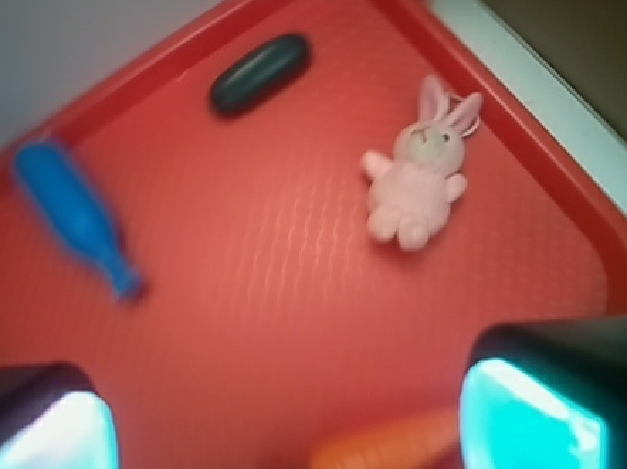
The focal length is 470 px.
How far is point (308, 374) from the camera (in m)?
0.249
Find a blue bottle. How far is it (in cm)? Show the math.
Location: (74, 210)
Edges: (59, 235), (102, 203)
Apparent span = √((102 − 59)² + (235 − 203)²) = 54 px
Real span ≈ 3.0 cm
Depth = focal length × real span / apparent span = 470 × 3.0 / 54 = 26.1 cm
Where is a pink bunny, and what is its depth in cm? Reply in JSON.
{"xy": [417, 184], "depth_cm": 23.5}
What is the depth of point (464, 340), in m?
0.247
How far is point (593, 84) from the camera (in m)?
0.265
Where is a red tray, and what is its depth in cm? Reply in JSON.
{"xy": [284, 333], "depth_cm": 25.6}
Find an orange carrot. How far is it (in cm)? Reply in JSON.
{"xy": [358, 468], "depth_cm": 21.6}
